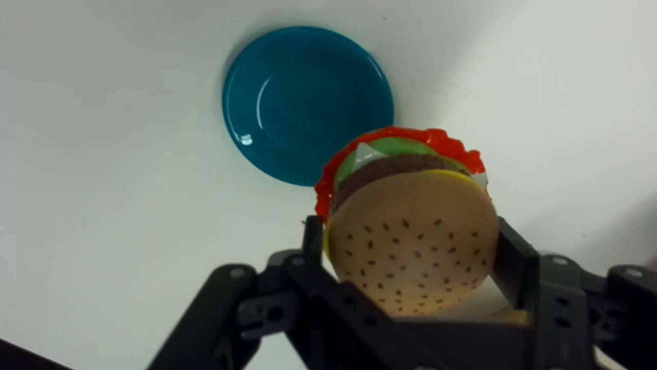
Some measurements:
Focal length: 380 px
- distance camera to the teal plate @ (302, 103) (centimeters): 22.0
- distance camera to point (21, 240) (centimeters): 31.7
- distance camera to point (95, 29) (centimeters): 21.0
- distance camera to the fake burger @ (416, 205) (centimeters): 12.9
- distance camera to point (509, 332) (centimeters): 9.2
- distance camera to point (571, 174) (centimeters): 23.4
